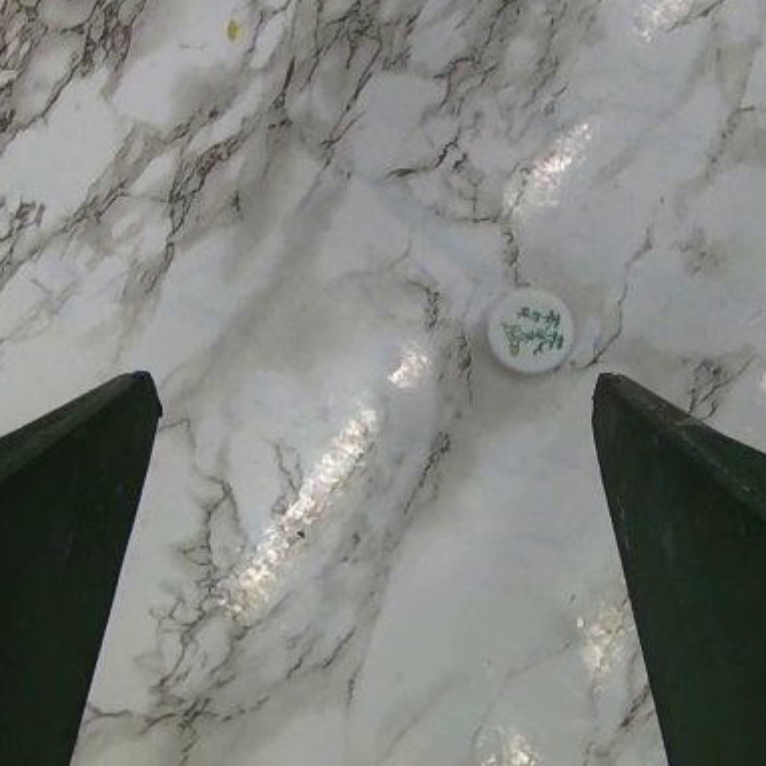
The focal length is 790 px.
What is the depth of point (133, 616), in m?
0.28
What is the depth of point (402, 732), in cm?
26.9
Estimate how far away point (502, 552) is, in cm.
27.0
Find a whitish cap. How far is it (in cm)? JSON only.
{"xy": [530, 331], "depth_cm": 26.5}
